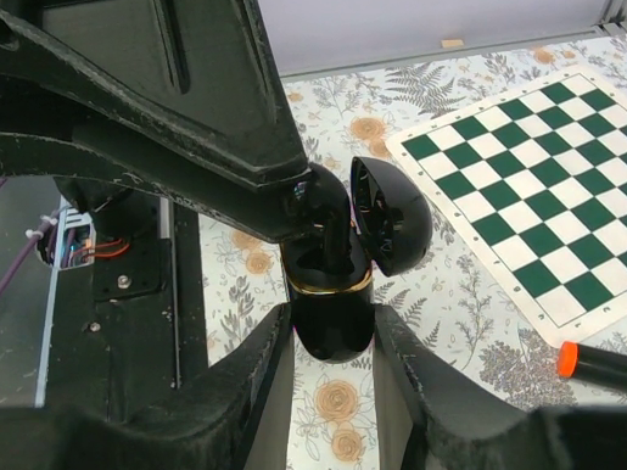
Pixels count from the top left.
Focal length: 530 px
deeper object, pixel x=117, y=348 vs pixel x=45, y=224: pixel x=45, y=224
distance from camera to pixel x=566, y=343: 0.472 m
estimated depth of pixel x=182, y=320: 0.542 m
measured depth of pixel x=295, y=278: 0.135 m
